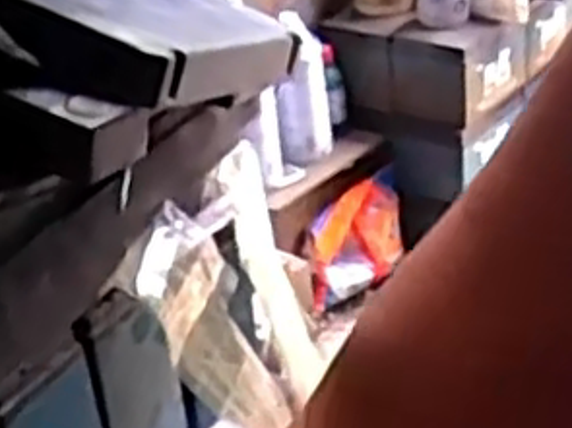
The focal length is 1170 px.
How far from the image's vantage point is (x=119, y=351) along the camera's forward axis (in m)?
0.843

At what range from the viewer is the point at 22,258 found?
744mm

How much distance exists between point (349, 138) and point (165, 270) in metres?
0.606

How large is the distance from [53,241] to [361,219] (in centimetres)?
64.8

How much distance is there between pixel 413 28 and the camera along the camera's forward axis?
1.364 m

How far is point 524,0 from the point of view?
1338 millimetres

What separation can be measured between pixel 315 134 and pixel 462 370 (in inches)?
40.45

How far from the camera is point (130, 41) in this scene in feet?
2.292

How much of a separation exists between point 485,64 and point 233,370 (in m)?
0.602

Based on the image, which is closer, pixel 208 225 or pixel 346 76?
pixel 208 225

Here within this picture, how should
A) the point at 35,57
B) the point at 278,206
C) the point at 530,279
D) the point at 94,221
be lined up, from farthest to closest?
the point at 278,206 > the point at 94,221 > the point at 35,57 > the point at 530,279

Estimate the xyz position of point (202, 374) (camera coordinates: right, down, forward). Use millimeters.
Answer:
(-59, 115, 861)

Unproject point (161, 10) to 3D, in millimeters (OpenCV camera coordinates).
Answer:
(-82, -136, 789)

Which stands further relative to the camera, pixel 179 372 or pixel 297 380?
pixel 297 380

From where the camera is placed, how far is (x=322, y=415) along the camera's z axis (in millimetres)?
304

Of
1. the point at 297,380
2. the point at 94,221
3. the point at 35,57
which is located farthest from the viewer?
the point at 297,380

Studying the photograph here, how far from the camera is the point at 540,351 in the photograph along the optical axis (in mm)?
299

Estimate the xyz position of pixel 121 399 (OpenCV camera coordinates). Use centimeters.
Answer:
(-11.6, 13.2, 86.4)

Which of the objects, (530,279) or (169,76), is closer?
(530,279)

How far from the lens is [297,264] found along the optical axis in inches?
48.94

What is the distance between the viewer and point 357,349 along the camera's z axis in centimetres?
30.1

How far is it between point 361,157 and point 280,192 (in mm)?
124

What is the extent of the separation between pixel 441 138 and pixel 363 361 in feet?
3.550
